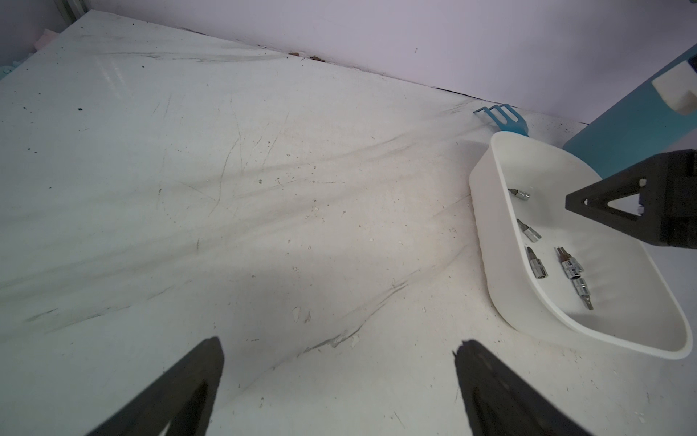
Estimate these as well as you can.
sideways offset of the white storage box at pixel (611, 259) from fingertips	right 31.4 centimeters
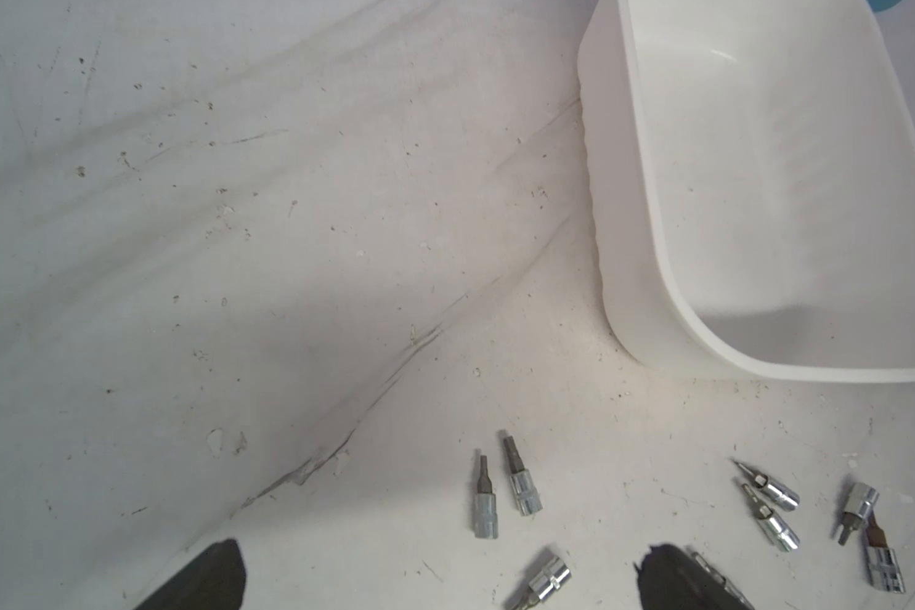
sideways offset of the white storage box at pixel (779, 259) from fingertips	right 21.0 centimeters
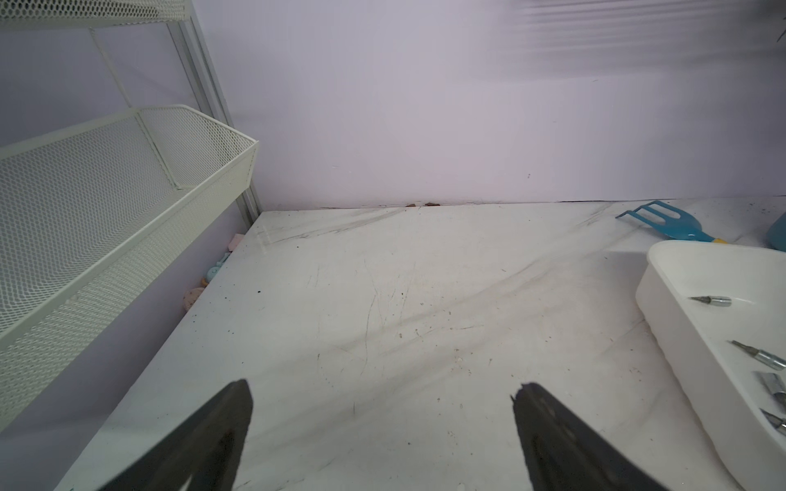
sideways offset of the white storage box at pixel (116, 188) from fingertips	left 29.5 centimeters
